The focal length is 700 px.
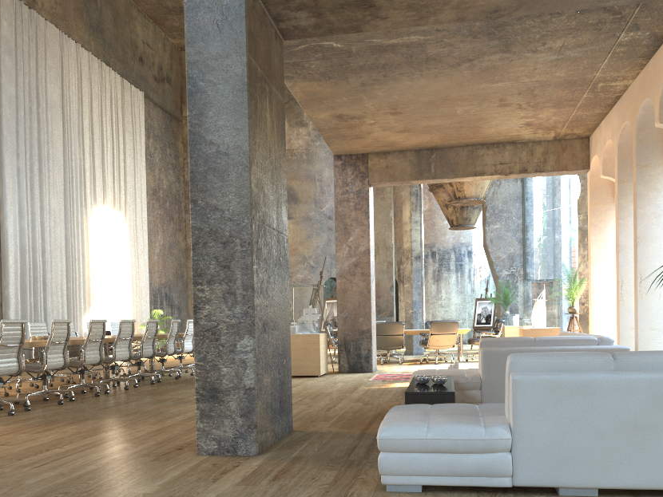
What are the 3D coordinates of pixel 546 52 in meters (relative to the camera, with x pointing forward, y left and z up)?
(8.24, -2.38, 2.15)

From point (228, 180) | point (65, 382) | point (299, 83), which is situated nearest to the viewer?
point (228, 180)

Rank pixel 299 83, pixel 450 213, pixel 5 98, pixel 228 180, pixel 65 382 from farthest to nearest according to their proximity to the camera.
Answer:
pixel 450 213, pixel 5 98, pixel 65 382, pixel 299 83, pixel 228 180

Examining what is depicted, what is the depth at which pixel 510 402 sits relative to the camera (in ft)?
11.7

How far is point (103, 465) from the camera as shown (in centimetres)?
443

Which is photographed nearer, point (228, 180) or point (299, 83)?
point (228, 180)

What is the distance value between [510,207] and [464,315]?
25.3 feet

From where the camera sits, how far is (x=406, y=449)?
358cm

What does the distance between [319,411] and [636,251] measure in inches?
186

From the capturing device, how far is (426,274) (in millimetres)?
25595

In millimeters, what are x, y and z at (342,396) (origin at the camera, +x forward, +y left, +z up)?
(8370, -134, -1796)

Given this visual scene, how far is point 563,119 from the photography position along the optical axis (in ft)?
35.9

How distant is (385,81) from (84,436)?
18.4 feet

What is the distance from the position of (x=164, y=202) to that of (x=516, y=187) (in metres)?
12.8

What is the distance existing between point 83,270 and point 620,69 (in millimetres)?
14662

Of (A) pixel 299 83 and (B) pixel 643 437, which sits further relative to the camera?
(A) pixel 299 83

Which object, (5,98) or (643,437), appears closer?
(643,437)

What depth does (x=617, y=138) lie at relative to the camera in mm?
10119

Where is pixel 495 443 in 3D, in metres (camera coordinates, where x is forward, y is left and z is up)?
(3.51, -0.84, -0.99)

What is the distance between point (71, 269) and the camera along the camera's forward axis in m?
18.3

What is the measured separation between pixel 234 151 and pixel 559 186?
25.4 m

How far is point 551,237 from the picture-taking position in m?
45.5

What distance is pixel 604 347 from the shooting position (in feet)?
21.7
